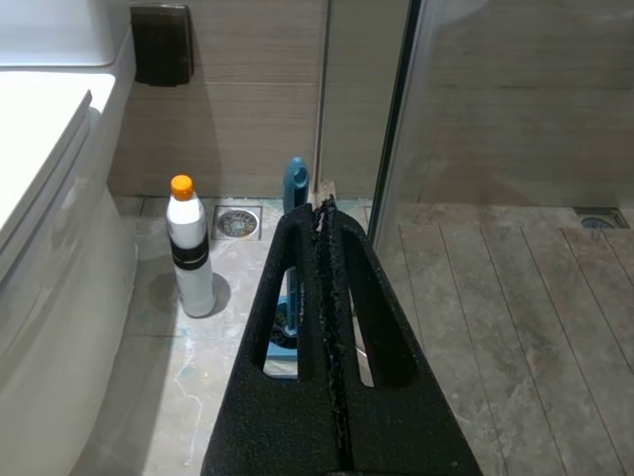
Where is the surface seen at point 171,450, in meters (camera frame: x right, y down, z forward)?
(-0.185, 0.270, 0.647)

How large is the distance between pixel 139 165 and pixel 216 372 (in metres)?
0.410

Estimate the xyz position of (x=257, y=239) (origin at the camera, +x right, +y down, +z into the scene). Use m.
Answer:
(-0.106, 0.003, 0.923)

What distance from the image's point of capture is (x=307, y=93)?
85.6 cm

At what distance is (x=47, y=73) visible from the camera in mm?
575

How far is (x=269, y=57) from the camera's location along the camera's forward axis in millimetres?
814

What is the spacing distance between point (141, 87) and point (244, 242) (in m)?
0.307

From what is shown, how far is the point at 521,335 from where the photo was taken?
0.757 meters

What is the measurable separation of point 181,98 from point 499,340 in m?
0.606

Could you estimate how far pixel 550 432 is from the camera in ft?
2.133

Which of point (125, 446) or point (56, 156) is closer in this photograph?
point (56, 156)

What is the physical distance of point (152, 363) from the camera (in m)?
0.729

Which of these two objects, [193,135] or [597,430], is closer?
[597,430]

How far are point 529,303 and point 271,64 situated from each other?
20.78 inches

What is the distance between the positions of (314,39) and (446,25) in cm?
51.7

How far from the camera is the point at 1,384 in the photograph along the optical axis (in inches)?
17.77

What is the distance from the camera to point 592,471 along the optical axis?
2.032ft

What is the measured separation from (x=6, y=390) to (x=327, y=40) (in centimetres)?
62.4

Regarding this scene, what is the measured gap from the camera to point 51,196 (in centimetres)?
45.3

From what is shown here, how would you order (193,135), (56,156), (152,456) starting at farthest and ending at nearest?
(193,135), (152,456), (56,156)

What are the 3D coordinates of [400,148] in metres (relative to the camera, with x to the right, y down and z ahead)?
(0.055, -0.060, 0.364)

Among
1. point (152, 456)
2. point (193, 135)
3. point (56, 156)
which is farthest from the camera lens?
point (193, 135)
